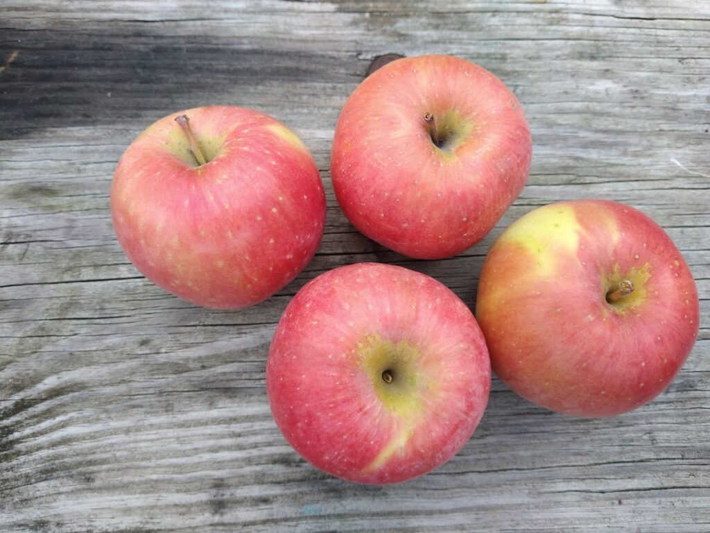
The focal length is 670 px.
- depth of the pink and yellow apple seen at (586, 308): 233 millimeters.
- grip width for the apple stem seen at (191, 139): 3 millimeters.
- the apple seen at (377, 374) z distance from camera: 230 millimeters.
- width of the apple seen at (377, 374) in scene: 75 millimeters.
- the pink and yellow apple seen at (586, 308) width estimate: 79 millimeters.
